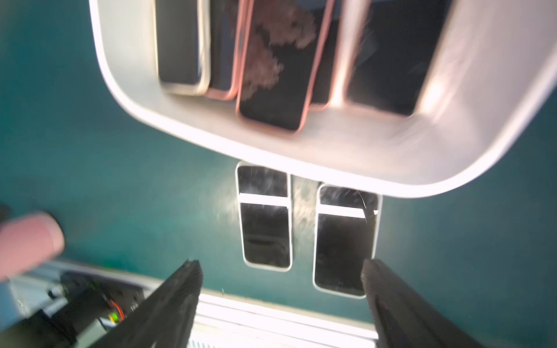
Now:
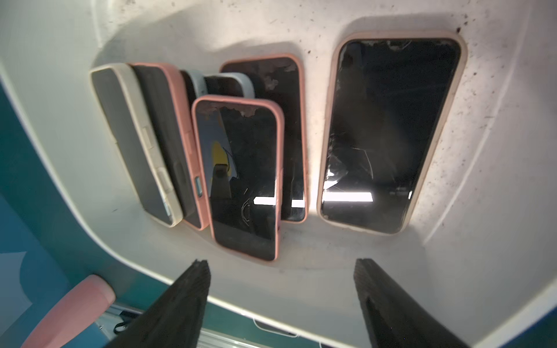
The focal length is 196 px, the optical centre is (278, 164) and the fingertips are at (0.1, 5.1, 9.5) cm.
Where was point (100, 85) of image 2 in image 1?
out of view
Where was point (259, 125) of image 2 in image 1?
out of view
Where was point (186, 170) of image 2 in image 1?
[233, 22]
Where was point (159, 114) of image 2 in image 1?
out of view
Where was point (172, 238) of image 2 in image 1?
[188, 109]
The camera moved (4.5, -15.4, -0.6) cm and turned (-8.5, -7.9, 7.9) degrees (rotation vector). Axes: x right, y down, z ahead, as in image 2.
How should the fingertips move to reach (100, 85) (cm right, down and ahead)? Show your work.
In image 1: out of view, so can't triangulate
Estimated depth ≈ 17.3 cm
Right of the camera ≈ -15.8 cm
Down from the camera ≈ -6.5 cm
From the fingertips = (right, down, depth) − fingertips = (-15.8, -6.5, 17.3) − (0.1, 5.1, 9.5) = (-15.9, -11.6, 7.8) cm
If I closed now, would that point be between the fingertips? no
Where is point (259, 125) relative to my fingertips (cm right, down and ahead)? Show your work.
In image 1: out of view, so can't triangulate
Estimated depth ≈ 14.4 cm
Right of the camera ≈ -1.4 cm
Down from the camera ≈ -2.7 cm
From the fingertips = (right, down, depth) − fingertips = (-1.4, -2.7, 14.4) − (0.1, 5.1, 9.5) = (-1.5, -7.8, 4.9) cm
If I closed now, would that point be between the fingertips? no
